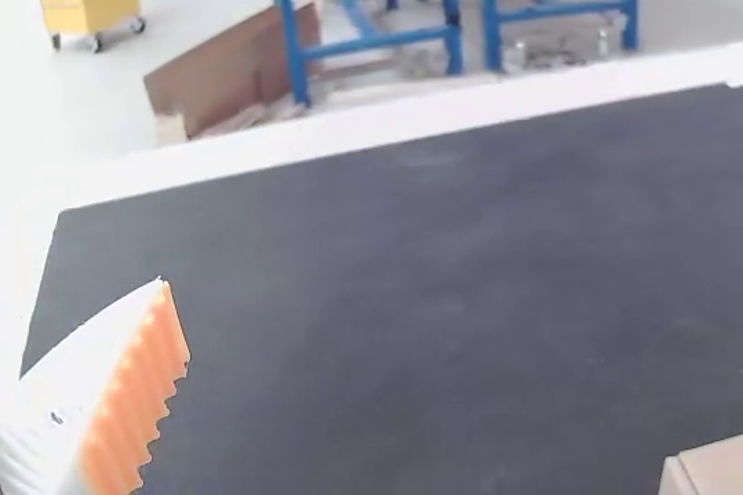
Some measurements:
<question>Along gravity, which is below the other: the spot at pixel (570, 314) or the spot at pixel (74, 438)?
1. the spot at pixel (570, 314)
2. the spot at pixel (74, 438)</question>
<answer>1</answer>
